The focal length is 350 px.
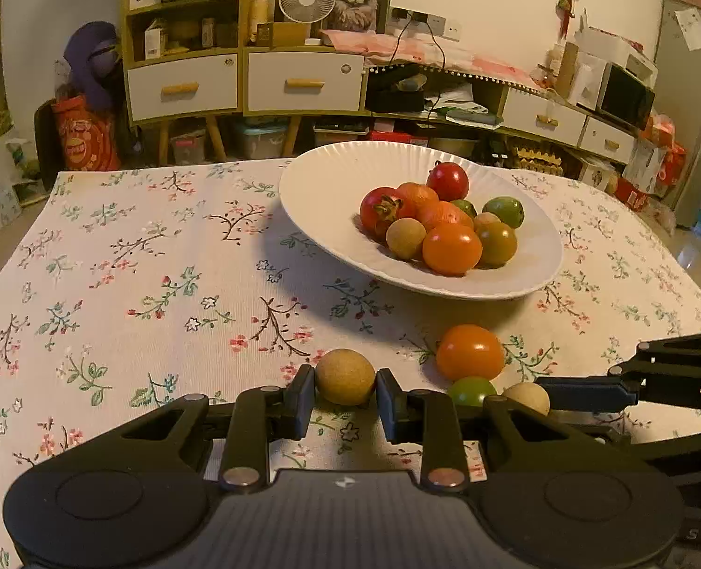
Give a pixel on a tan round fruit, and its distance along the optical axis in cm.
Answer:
(345, 383), 14.5 cm

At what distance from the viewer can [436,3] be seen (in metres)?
1.016

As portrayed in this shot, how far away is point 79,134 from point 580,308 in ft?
4.602

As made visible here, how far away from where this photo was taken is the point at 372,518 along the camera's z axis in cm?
4.7

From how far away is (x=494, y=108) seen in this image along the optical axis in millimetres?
1115

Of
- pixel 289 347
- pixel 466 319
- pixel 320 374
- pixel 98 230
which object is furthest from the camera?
pixel 98 230

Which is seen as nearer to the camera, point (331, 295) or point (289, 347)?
point (289, 347)

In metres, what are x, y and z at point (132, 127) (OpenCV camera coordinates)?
(-0.759, -0.557, 0.951)

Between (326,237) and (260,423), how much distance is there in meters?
0.136

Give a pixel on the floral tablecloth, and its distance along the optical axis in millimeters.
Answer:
(121, 275), 204 millimeters

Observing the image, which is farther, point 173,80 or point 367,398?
point 173,80

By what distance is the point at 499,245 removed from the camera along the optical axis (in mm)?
210

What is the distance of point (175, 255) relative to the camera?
22.5 centimetres

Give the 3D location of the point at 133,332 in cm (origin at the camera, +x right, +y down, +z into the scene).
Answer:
(-12.6, 2.7, 17.3)

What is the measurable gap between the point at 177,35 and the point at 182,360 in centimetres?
120.3

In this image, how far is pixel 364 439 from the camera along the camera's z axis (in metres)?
0.149

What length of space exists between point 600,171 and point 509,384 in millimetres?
1745

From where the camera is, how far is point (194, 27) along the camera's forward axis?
83.9 centimetres

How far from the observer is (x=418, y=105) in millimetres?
1058
